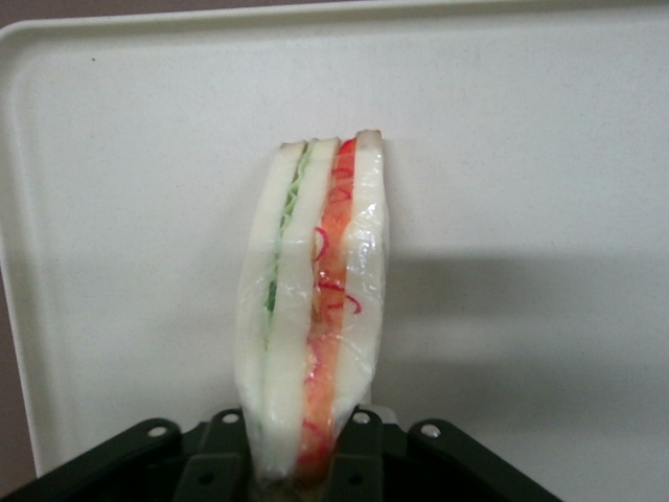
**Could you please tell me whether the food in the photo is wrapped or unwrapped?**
It is wrapped in clear plastic.

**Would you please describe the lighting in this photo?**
Rather dim, with soft shadows on the right.

**Quick one: depth of the tray seen at column 523, row 157? A rough figure will do.**
The depth is 7in.

**what is distance of the sandwich seen at column 315, row 303 to the camera
A rough figure will do.**
Roughly 5in.

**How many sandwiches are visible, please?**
Just one.

